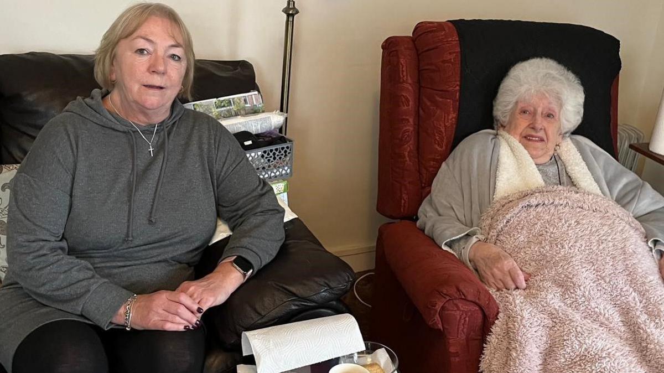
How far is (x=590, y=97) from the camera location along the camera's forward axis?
7.06ft

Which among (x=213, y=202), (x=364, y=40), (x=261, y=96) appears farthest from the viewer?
(x=364, y=40)

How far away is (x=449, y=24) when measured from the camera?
2.05m

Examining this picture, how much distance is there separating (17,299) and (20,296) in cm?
1

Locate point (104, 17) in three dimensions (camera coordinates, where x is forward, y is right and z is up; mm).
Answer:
(1980, -730, 543)

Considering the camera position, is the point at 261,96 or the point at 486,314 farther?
the point at 261,96

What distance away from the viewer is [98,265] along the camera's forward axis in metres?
1.47

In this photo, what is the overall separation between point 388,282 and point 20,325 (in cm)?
107

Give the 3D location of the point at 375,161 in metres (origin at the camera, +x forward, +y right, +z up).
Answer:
(2.58, 0.18, 0.11)

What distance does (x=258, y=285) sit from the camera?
1440 millimetres

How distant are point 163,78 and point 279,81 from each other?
867 millimetres

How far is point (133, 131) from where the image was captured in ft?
4.93

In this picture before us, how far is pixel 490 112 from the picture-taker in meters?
2.08

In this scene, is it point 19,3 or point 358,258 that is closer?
point 19,3

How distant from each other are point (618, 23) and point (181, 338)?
236 centimetres

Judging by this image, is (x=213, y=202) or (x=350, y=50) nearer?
(x=213, y=202)

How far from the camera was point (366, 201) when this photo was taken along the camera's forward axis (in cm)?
264

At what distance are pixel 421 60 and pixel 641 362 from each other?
1.11 meters

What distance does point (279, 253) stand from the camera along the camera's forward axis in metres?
1.59

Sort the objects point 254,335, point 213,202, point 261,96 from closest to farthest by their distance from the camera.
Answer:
point 254,335 → point 213,202 → point 261,96

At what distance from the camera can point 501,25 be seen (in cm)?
211

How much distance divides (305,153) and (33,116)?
3.45 ft

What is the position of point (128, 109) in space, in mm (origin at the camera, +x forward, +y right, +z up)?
(1506, -498, 189)
